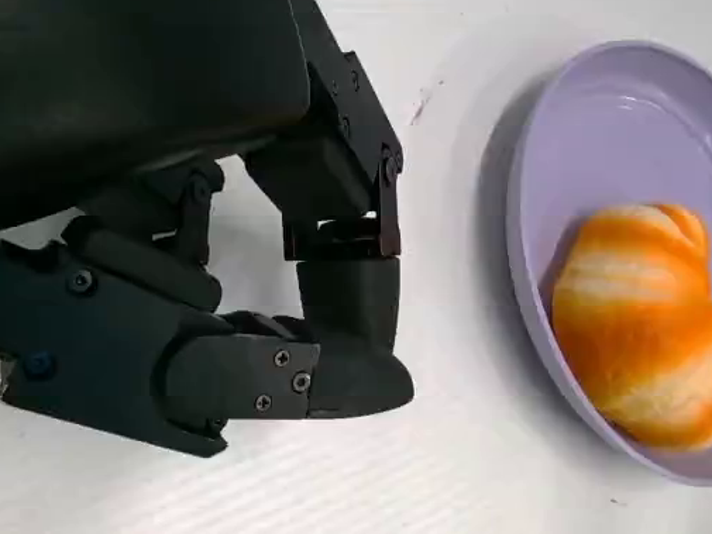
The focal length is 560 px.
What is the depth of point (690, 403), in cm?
20.4
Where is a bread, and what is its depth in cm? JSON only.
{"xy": [643, 337], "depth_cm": 20.0}
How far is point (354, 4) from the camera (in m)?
0.227
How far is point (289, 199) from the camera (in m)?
0.135
